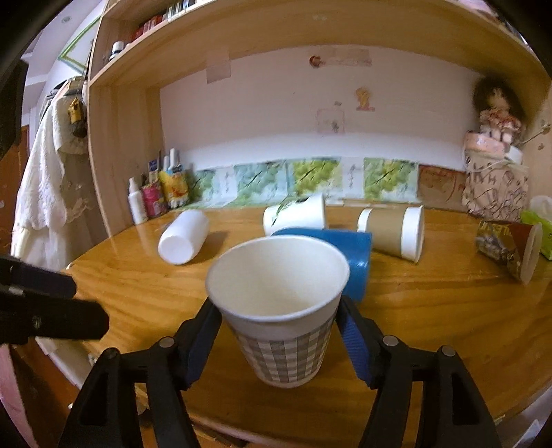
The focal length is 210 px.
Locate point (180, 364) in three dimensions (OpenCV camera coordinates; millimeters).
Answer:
(-39, 48, 67)

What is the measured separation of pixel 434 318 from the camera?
150 mm

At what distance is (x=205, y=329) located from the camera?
0.086m

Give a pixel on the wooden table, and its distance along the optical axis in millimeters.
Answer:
(431, 310), 160 millimeters

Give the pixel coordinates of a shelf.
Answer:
(310,30)

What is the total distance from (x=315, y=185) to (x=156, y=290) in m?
0.466

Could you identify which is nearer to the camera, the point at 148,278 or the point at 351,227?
the point at 148,278

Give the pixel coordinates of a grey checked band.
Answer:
(283, 357)

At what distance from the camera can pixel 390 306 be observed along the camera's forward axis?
0.177 meters

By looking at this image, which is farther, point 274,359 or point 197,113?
point 197,113

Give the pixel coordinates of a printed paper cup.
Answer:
(511, 248)

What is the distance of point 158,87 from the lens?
0.500 m

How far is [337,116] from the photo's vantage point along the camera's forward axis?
46.0cm

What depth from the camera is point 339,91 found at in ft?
1.398

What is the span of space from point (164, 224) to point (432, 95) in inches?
30.89

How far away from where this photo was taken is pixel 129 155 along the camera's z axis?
47.2 centimetres

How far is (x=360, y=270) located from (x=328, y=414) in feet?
0.369

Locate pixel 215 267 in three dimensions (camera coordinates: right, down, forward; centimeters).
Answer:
(-3.4, 1.3, 11.1)

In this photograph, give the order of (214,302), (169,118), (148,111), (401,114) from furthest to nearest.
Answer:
(169,118), (148,111), (401,114), (214,302)

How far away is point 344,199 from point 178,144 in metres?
0.554

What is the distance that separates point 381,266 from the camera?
0.238 metres
